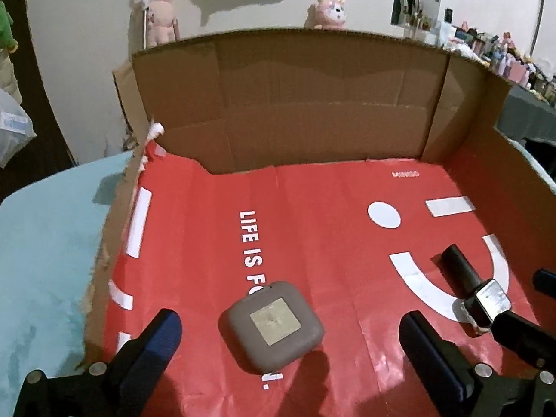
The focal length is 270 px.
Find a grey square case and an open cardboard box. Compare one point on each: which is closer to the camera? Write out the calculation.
Grey square case: pixel (272, 332), depth ≈ 14.2 cm
Open cardboard box: pixel (291, 104), depth ≈ 21.0 cm
Comparison: 14.2 < 21.0
Closer to the camera: grey square case
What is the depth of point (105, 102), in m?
0.946
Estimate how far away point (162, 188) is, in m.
0.195
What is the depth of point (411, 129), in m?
0.244
